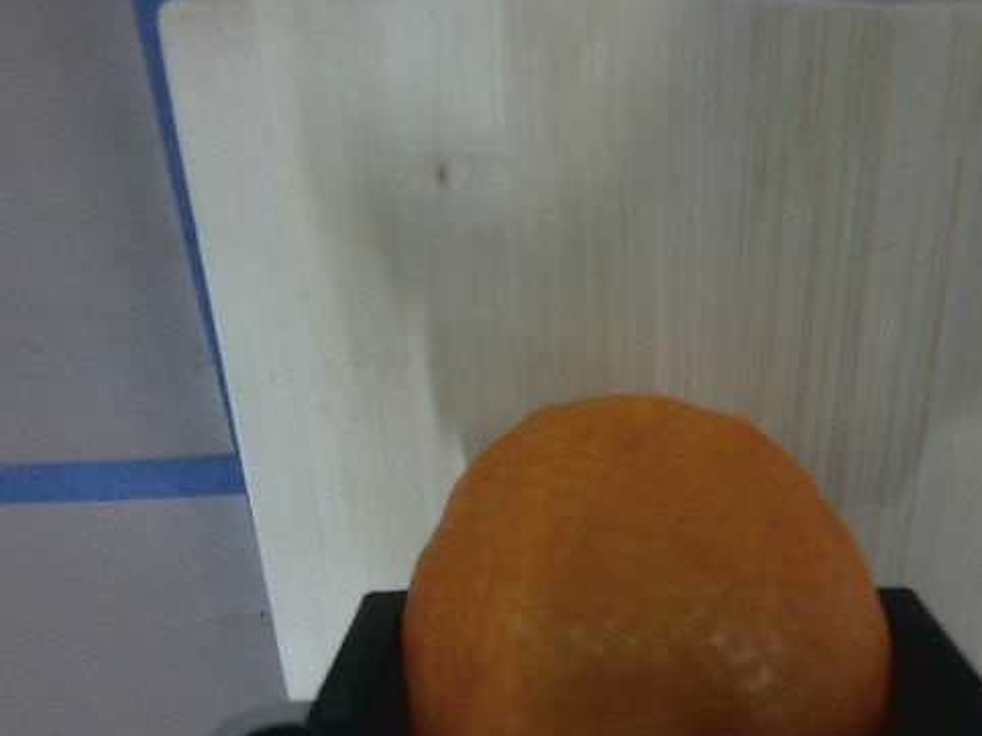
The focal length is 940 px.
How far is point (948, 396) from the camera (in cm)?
17.0
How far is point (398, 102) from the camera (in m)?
0.153
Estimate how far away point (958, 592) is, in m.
0.188
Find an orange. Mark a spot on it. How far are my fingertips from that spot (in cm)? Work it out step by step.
Where the fingertips would meet: pixel (632, 630), depth ≈ 16.0 cm
Orange: pixel (642, 602), depth ≈ 11.9 cm
Forward = object depth - fingertip depth = 11.9 - 16.0 = -4.1 cm
Right of the fingertips ≈ -0.2 cm
Down from the fingertips ≈ -1.8 cm
Distance = √(forward² + right² + down²) = √((-4.1)² + (-0.2)² + (-1.8)²) = 4.5 cm
